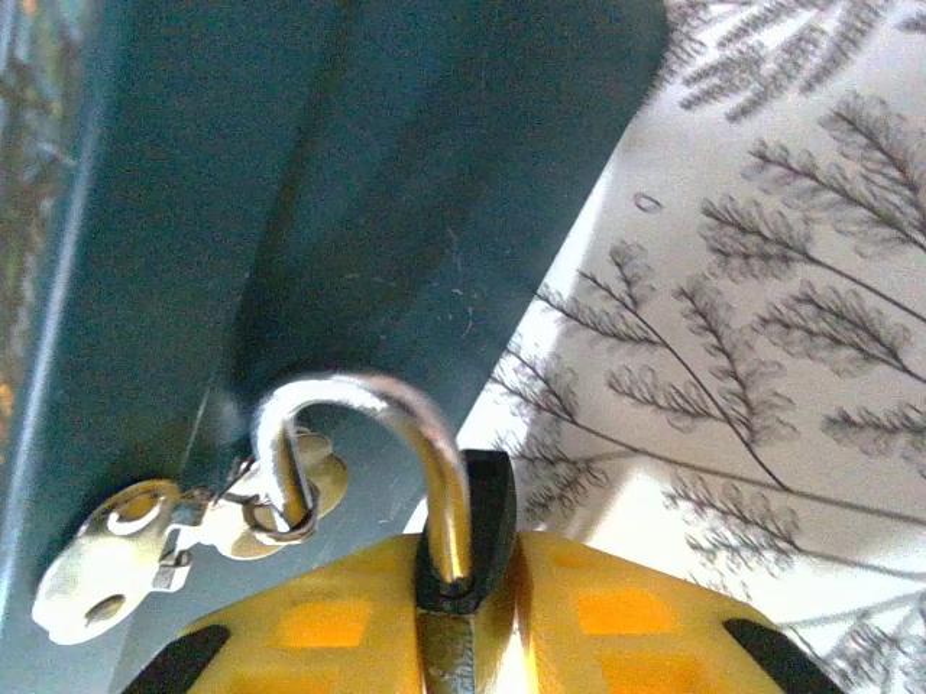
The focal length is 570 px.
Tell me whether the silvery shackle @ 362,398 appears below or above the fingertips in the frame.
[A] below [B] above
[B] above
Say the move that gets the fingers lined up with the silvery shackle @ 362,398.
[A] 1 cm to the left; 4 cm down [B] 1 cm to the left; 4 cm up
[B] 1 cm to the left; 4 cm up
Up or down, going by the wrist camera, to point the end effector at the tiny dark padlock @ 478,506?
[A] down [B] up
[B] up
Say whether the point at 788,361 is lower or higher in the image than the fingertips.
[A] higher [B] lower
[A] higher
